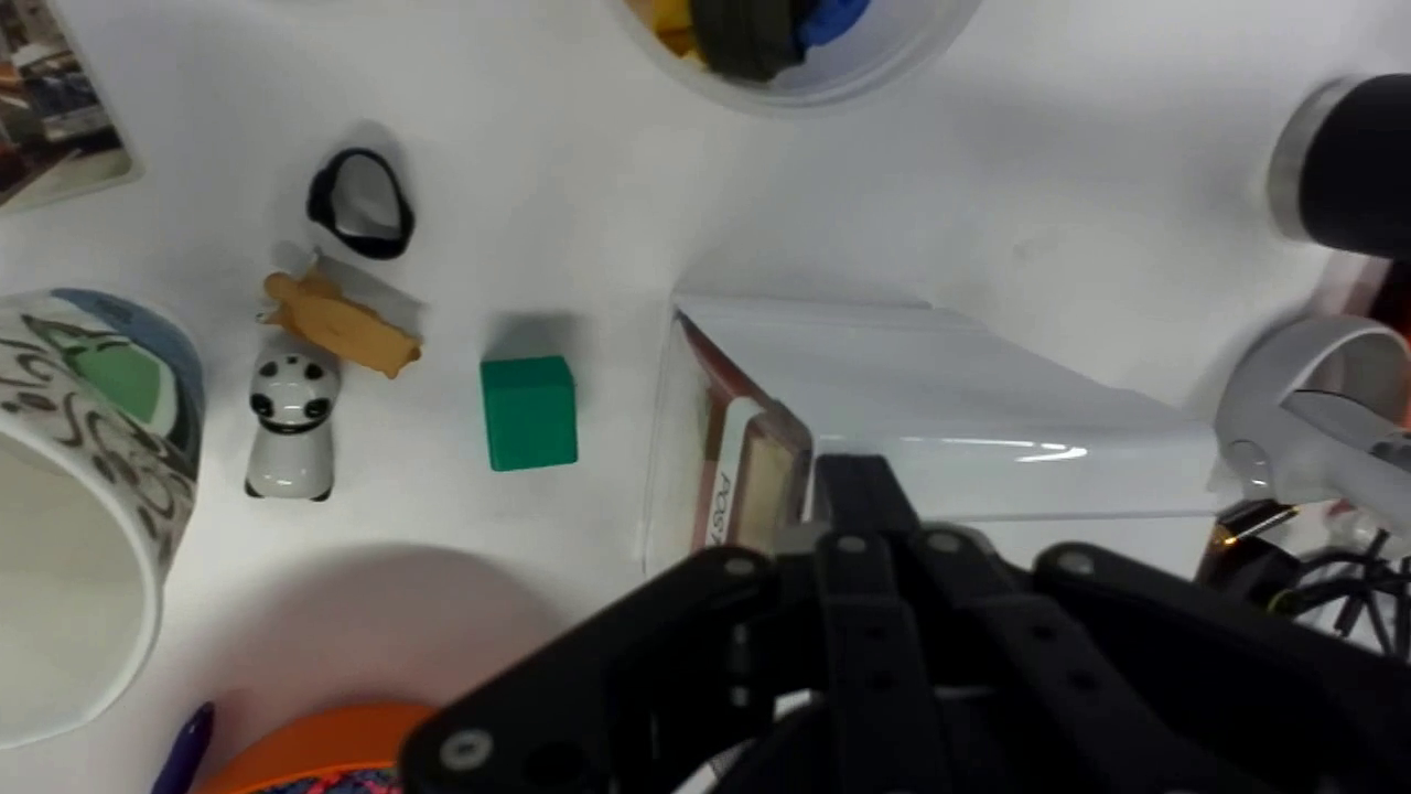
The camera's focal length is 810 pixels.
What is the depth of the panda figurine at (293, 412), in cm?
27.4
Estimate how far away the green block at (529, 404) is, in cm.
28.8
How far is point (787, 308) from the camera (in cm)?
30.0
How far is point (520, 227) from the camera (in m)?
0.274
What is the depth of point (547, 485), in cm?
31.3
